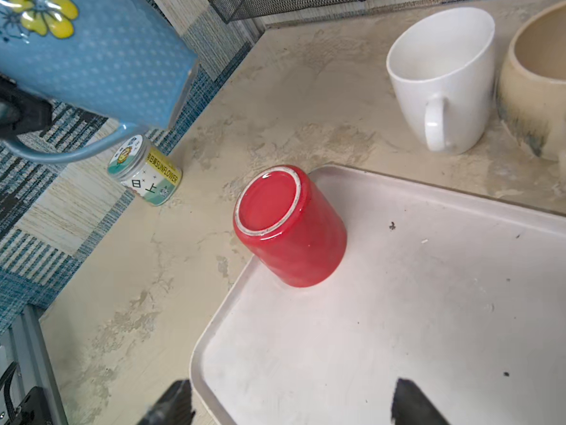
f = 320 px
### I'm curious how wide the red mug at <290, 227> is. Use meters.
0.081

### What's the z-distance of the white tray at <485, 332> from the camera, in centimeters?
23.5

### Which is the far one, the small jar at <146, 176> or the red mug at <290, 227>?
small jar

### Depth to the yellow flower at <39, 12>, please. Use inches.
6.6

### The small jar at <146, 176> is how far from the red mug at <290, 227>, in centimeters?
35.4

